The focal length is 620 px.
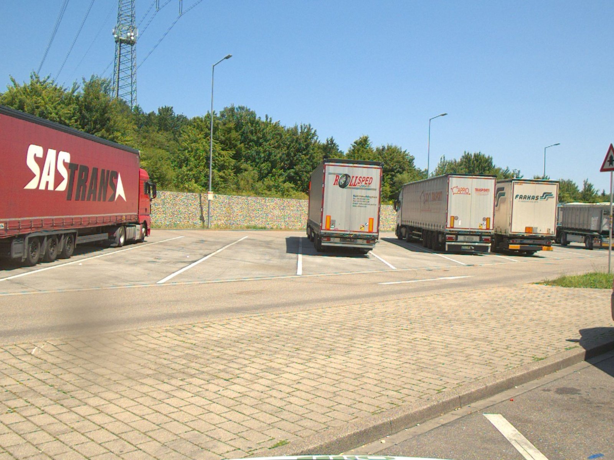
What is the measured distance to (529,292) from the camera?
1325cm

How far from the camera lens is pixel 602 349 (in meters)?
7.76

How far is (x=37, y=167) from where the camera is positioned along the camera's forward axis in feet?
57.1

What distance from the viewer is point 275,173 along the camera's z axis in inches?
2258

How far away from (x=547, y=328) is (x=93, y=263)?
14505 millimetres

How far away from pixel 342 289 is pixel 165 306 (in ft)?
15.7

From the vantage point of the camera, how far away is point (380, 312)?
982cm

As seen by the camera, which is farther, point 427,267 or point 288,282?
point 427,267

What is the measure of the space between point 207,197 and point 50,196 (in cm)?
3037

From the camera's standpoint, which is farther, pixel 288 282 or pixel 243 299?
pixel 288 282

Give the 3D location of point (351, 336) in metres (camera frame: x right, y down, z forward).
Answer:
(0.56, 1.28, 7.81)

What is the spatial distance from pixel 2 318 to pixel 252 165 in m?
47.2

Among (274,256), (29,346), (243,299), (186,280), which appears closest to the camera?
(29,346)

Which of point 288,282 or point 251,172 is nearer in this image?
point 288,282

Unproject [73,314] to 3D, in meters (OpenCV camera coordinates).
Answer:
(-3.78, 1.31, 10.09)

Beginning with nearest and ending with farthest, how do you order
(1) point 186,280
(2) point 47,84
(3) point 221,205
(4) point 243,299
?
(4) point 243,299
(1) point 186,280
(2) point 47,84
(3) point 221,205

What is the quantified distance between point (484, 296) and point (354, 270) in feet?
29.5

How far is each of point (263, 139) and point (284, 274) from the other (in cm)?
3986

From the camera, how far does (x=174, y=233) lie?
39379 millimetres

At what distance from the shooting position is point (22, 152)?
1650 centimetres

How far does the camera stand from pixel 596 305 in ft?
37.7

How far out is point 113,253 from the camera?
75.8 feet

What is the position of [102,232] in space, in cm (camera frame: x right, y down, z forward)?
(-846, 11, 2571)
